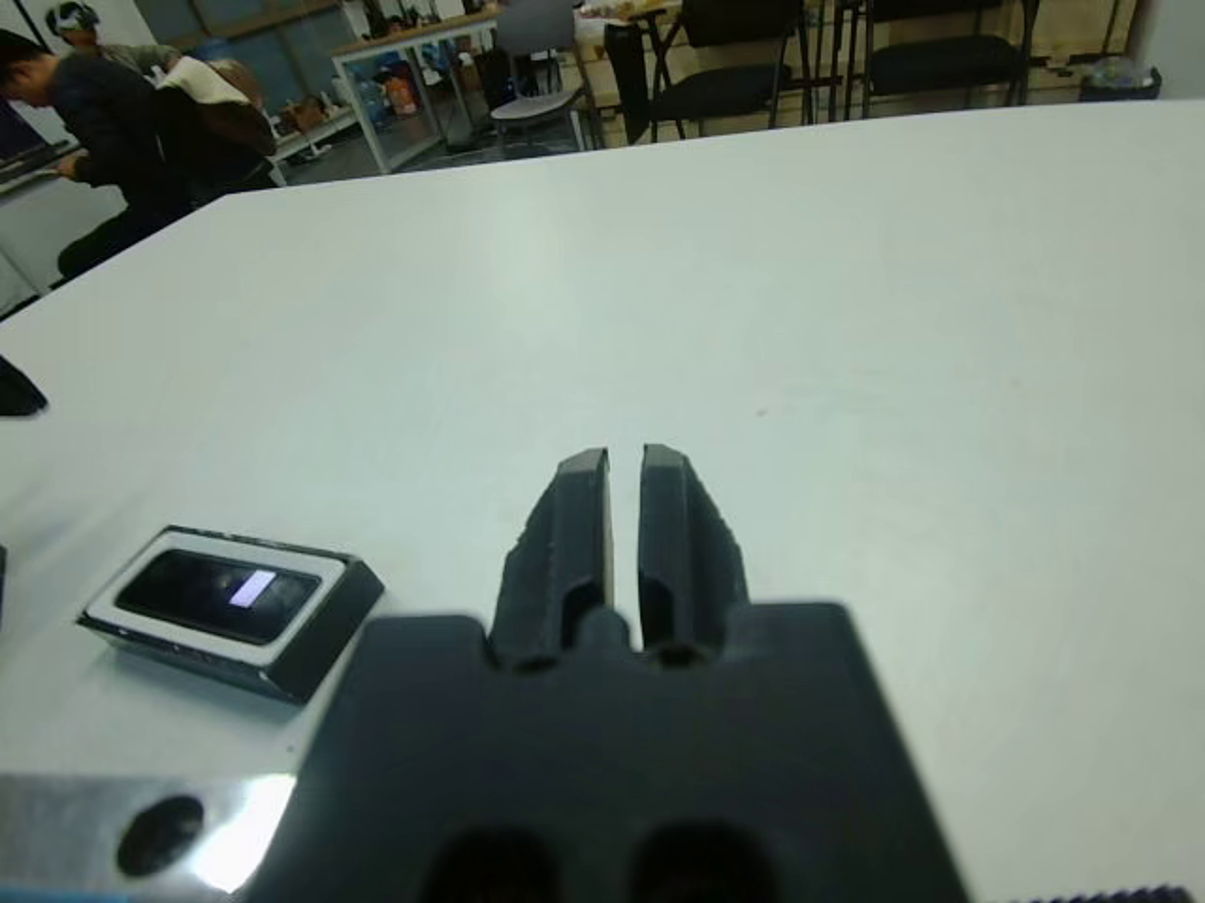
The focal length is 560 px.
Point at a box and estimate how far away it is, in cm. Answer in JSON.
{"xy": [287, 668], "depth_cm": 18.0}
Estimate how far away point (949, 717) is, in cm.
15.0
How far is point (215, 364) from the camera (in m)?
0.395
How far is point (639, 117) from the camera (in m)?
2.394
